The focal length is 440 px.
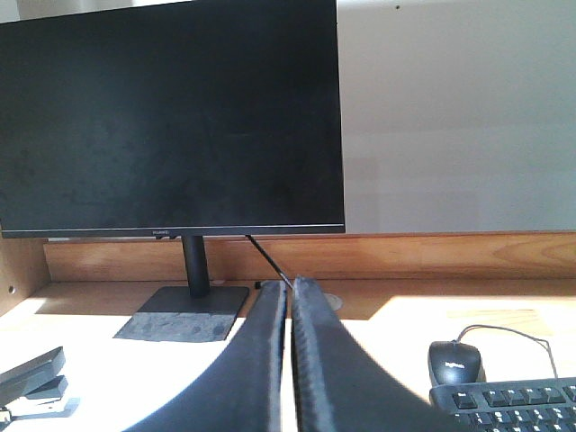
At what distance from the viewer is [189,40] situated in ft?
1.919

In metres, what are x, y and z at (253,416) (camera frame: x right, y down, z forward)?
(-0.005, 0.029, 0.061)

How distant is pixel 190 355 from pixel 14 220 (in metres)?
0.352

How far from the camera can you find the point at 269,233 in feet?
2.080

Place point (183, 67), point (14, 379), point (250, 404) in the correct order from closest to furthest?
point (250, 404), point (14, 379), point (183, 67)

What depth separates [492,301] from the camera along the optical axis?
71.1cm

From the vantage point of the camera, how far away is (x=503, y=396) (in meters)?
0.465

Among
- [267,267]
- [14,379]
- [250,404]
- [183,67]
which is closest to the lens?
[250,404]

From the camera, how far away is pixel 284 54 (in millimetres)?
570

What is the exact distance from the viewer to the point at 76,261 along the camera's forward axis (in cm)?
90.6

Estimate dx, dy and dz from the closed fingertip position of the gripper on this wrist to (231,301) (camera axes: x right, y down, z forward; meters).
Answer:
(-0.099, 0.138, 0.641)

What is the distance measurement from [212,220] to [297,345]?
1.832ft

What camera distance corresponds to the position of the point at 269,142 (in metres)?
0.602

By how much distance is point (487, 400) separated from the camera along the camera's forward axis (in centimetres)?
46.5

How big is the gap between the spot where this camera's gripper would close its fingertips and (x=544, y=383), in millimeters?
477

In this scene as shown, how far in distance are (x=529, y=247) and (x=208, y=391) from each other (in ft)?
2.649

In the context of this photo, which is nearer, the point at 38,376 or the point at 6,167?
the point at 38,376

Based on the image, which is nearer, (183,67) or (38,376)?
(38,376)

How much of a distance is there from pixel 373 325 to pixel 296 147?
293 mm

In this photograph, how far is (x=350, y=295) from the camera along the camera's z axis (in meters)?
0.765

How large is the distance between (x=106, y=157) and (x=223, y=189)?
7.01 inches

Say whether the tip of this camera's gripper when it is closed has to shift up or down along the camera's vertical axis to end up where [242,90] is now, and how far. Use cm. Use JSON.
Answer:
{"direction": "up", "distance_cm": 17.9}

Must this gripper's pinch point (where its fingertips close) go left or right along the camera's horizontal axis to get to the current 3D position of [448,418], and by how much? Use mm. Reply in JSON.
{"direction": "right", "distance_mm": 22}

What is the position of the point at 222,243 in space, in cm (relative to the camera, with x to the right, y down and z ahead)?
(-12.7, 7.6, 84.3)

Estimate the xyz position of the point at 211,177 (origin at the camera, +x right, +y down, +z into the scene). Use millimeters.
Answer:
(-111, -36, 628)

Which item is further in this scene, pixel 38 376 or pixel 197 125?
pixel 197 125
